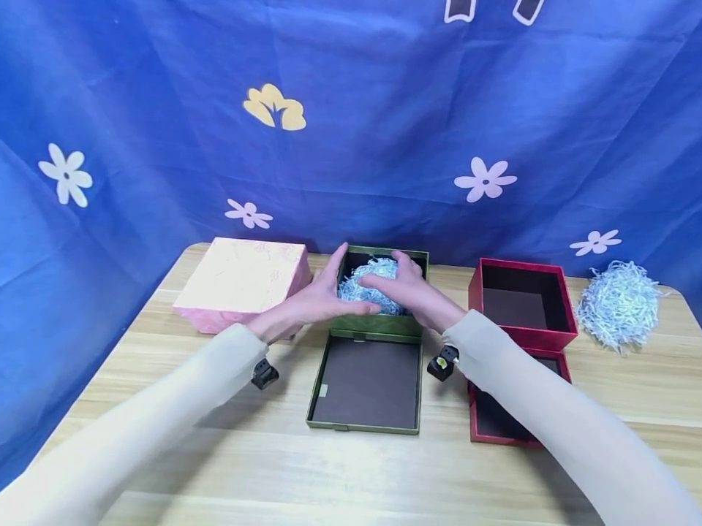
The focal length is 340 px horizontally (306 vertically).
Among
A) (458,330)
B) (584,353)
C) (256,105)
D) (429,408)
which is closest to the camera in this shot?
(458,330)

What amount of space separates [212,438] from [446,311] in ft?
1.21

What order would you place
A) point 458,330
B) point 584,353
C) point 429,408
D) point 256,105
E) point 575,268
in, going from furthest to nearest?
point 575,268
point 584,353
point 429,408
point 256,105
point 458,330

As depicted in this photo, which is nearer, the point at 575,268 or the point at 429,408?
the point at 429,408

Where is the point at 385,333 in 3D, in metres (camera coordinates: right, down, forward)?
(0.055, 0.126, 0.556)

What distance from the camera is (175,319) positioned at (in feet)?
2.12

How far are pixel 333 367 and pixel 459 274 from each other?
0.32m

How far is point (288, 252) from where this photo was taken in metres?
0.58

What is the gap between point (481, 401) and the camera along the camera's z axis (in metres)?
0.46

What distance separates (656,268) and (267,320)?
0.71 m

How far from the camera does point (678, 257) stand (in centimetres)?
54.8

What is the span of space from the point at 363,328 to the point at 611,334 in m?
0.42

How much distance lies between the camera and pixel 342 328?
54.9 cm

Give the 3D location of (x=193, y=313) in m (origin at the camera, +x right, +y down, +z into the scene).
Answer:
(-0.221, 0.081, 0.540)

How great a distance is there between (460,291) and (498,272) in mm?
119

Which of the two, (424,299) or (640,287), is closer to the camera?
(424,299)

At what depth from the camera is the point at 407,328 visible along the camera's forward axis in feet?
1.77

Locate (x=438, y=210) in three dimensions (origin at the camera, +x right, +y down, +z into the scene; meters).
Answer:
(0.138, -0.093, 0.538)

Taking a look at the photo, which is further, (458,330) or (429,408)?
(429,408)

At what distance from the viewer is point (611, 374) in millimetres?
525

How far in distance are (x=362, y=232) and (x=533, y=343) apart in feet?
1.15

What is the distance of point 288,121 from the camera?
1.443ft

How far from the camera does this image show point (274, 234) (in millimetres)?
664
